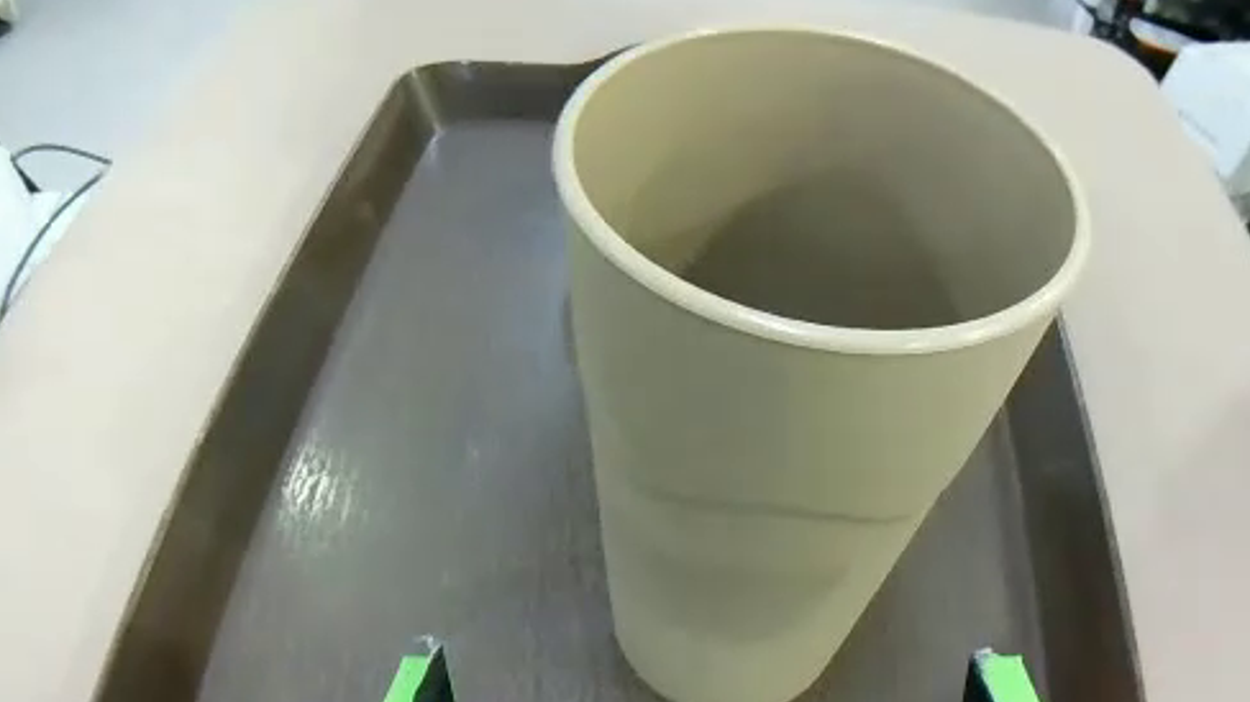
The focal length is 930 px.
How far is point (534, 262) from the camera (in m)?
0.36
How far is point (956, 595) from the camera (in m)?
0.28
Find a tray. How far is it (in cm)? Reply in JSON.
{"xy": [388, 490], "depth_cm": 28.8}
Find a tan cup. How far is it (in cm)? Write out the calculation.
Position in the image: (826, 247)
Opposite edges: (801, 32), (869, 599)
Size in the image = √((869 − 801)² + (599 − 32)²) = 571 px
True size ≈ 11.9 cm
Distance = focal length × true size / size in the image = 930 × 11.9 / 571 = 19.4 cm
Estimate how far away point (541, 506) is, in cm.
28.7
